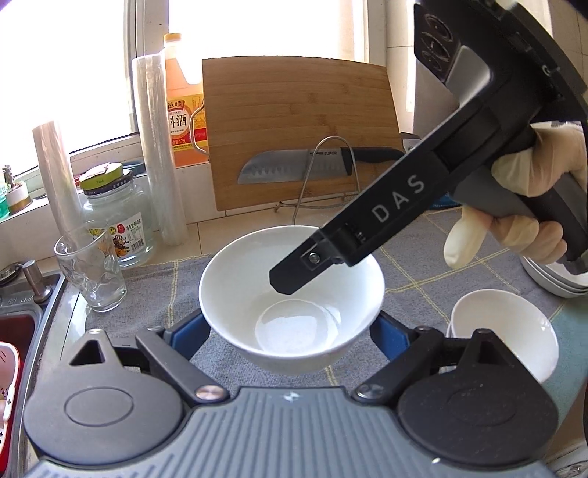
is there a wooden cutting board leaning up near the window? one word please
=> yes
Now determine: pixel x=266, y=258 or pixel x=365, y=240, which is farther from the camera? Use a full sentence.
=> Between pixel x=266, y=258 and pixel x=365, y=240, the more distant from the lens is pixel x=266, y=258.
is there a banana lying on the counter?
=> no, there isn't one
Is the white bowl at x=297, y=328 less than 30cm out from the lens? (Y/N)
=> Y.
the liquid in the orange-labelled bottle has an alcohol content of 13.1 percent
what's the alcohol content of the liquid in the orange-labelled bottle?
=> 13.1 percent
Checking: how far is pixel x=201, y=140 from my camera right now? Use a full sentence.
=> Pixel x=201, y=140 lies at roughly 41.8cm from the camera.
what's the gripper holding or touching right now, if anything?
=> a white bowl
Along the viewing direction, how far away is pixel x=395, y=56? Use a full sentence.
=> The camera is separated from pixel x=395, y=56 by 50.8cm.
